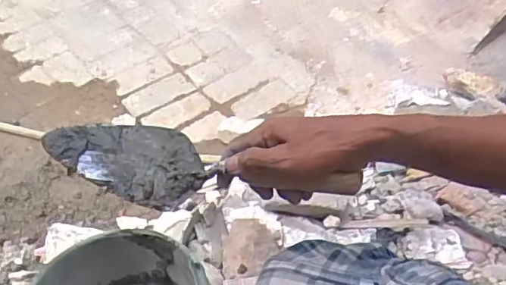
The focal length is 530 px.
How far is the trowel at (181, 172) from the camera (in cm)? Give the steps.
Opposite edges: (60, 127), (354, 194)
Real size ≈ 31.2 cm
Size in the image = sqrt((354 - 60)^2 + (194 - 127)^2) = 302 px
Distance from the camera = focal length * real size / size in the image = 530 * 31.2 / 302 = 54.8 cm
